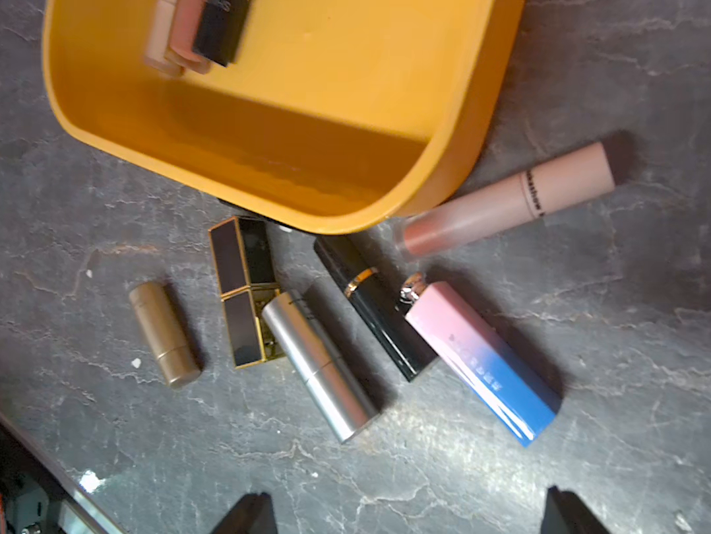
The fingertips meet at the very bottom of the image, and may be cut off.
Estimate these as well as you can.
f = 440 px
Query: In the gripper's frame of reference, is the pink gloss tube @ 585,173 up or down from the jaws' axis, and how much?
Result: Up 1.7 inches
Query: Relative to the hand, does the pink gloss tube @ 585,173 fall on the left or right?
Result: right
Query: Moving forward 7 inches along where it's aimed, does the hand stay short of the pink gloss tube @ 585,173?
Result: No
